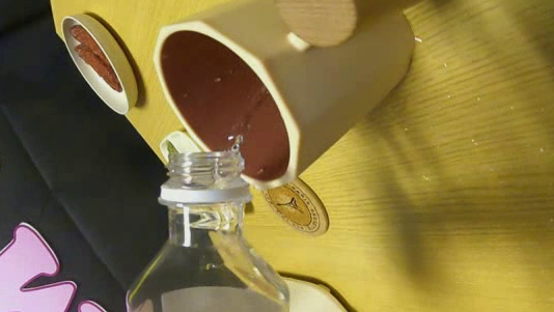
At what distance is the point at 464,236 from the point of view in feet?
0.787

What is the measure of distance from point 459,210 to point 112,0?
0.477 m

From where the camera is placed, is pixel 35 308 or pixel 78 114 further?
pixel 78 114

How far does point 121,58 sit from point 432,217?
1.434ft

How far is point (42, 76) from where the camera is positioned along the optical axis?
68.5cm

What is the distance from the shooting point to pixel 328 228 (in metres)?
0.376

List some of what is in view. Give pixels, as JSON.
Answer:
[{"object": "beige cup", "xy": [342, 86]}, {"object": "wooden counter", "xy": [528, 210]}, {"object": "round coaster", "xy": [297, 208]}]

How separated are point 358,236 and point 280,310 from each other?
10.14 inches

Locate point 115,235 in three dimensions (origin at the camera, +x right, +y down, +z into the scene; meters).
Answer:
(-0.337, 0.188, 0.638)

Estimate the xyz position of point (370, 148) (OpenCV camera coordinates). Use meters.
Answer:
(0.074, -0.008, 0.263)

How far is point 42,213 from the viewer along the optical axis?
0.591m

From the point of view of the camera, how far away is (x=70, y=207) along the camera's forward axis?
0.619 metres

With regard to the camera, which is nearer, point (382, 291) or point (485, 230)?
point (485, 230)

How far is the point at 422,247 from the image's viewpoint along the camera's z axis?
28.2cm

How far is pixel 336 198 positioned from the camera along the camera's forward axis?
33.6 centimetres

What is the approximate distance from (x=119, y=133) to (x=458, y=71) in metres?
0.710

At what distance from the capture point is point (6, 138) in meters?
0.607

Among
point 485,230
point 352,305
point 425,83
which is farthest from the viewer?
point 352,305
